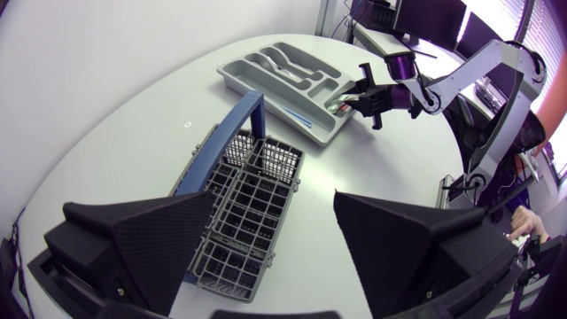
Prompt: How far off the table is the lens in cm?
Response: ~35.2 cm

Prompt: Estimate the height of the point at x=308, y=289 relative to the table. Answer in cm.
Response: ~0.0 cm

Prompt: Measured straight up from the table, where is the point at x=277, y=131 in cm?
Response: ~0.0 cm

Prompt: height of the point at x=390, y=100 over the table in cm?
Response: ~13.1 cm

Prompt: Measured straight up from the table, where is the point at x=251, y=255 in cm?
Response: ~11.4 cm

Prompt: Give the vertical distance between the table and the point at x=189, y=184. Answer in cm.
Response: ~21.6 cm

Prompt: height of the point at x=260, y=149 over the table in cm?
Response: ~11.1 cm

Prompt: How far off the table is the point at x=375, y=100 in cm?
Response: ~12.5 cm

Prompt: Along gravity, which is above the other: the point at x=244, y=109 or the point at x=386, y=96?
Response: The point at x=244, y=109

